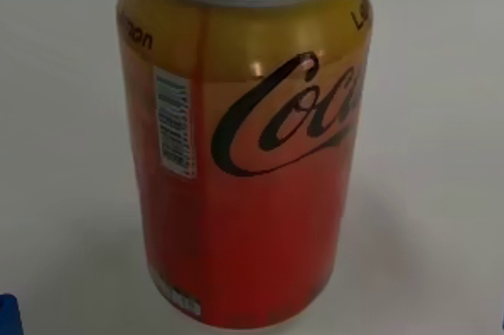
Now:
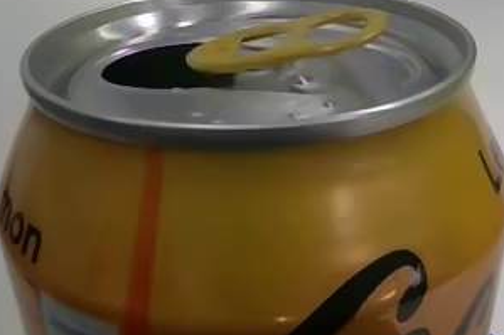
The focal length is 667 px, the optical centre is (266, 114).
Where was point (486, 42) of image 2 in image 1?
out of view
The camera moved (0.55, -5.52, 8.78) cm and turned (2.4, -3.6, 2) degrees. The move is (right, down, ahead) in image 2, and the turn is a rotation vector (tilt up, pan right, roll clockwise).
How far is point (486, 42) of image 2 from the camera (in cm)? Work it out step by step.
Same point in image 1: out of view, so can't triangulate
Depth by eye ≈ 36.1 cm
